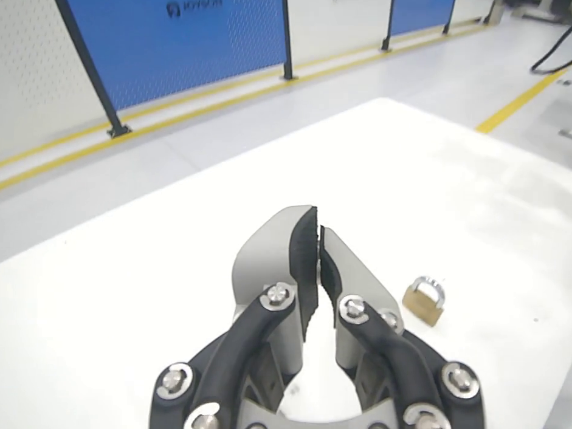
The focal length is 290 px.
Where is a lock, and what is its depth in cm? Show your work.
Pixel: (428, 307)
Endpoints: (410, 286), (442, 310)
Span in pixels = sqrt((442 - 410)^2 + (310 - 286)^2) = 40 px
Real span ≈ 4.2 cm
Depth = focal length * real span / span in pixels = 290 * 4.2 / 40 = 30.4 cm
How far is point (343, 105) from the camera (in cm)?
216.0
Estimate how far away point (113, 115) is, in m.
1.77
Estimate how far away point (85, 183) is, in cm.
146.3
